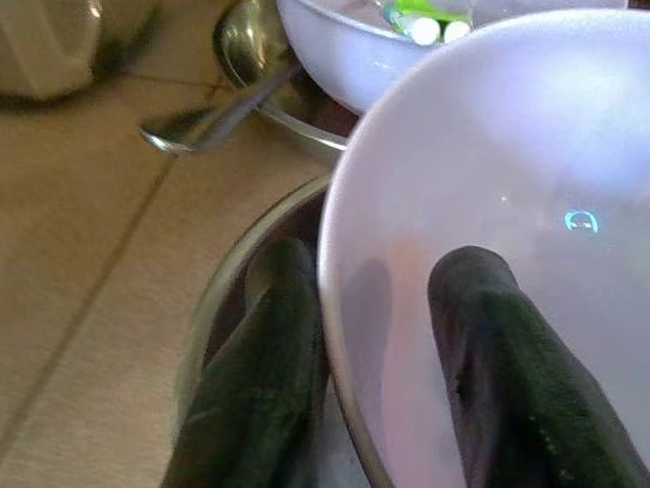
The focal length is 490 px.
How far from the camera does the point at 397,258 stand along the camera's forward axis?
0.396 ft

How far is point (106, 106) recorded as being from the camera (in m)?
0.23

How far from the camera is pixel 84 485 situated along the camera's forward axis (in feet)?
0.43

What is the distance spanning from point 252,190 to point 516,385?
0.15 meters

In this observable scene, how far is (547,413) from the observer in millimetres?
56

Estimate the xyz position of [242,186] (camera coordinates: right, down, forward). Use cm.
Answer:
(-3.4, -2.4, 20.0)

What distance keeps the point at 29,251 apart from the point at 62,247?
12mm

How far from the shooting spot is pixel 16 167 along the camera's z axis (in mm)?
207

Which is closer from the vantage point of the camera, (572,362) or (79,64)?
(572,362)

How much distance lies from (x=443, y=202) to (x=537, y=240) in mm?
39

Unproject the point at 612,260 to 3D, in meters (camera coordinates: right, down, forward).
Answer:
(0.090, 0.005, 0.146)

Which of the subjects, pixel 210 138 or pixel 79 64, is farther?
pixel 79 64

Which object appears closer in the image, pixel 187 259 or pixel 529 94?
pixel 529 94

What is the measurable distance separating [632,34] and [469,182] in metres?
0.06

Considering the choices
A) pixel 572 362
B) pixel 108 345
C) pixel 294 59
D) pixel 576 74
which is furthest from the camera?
pixel 294 59

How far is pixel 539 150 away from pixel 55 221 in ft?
0.57

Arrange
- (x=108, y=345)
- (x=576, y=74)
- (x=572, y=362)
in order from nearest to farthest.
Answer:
(x=572, y=362), (x=576, y=74), (x=108, y=345)

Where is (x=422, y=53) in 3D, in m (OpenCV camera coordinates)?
(0.029, -0.056, 0.142)

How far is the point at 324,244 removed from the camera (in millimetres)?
86

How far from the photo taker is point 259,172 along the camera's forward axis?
0.20 m

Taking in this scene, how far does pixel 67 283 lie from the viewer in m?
0.17

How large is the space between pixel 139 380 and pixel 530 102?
0.14 meters

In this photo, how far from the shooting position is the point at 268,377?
2.44 inches
